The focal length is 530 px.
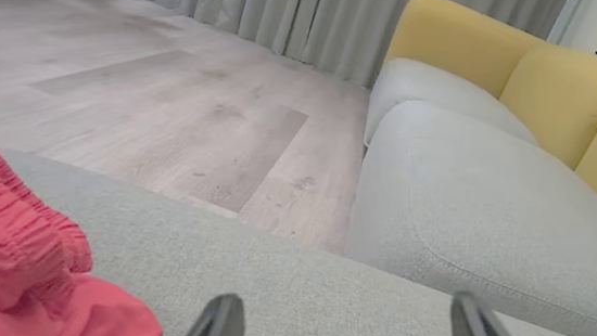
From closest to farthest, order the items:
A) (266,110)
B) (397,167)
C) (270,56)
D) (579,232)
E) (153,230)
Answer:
(153,230)
(579,232)
(397,167)
(266,110)
(270,56)

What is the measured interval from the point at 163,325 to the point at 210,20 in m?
3.580

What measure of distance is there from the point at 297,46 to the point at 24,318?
3.560 meters

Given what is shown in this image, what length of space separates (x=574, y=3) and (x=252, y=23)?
1.958m

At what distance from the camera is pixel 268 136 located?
76.71 inches

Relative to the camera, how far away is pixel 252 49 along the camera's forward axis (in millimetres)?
3445

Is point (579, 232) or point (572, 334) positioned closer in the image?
point (572, 334)

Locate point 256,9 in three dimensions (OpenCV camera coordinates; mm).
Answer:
(-251, -984, 3618)

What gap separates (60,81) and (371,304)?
1.612 metres

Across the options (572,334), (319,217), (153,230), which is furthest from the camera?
(319,217)

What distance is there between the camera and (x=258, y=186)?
1492mm

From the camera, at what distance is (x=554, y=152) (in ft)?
5.689

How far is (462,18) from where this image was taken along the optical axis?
2704 mm

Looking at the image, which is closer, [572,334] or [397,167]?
[572,334]

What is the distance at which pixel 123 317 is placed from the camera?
23.5 cm

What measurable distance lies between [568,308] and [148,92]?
1636mm

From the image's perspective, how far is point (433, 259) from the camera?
0.622 meters

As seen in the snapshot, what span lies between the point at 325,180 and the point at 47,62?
38.71 inches

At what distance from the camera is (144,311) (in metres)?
0.249

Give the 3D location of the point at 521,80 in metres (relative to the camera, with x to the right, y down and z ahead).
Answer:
(1.015, -0.397, 2.443)

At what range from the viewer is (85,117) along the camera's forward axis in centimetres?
154.9

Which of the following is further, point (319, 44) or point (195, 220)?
point (319, 44)

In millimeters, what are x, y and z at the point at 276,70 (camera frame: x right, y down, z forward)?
(-113, -516, 3064)
